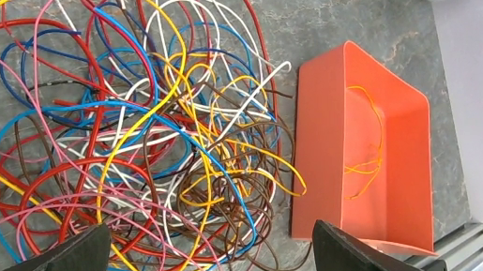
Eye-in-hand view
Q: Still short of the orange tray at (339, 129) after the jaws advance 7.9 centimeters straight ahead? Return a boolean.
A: True
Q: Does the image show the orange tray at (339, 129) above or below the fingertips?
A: Above
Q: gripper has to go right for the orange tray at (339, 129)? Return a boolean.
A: True
